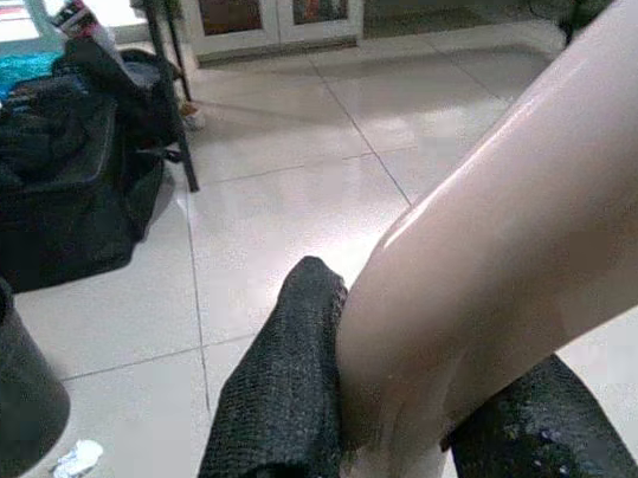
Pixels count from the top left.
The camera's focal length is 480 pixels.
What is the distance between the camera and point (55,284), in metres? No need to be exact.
1.05 m.
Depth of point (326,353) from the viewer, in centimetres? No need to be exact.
6 cm.
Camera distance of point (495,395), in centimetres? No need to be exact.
6 cm.
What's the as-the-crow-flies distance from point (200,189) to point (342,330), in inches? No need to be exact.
50 in.
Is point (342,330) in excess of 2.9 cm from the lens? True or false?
True.
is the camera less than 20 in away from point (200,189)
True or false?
False.
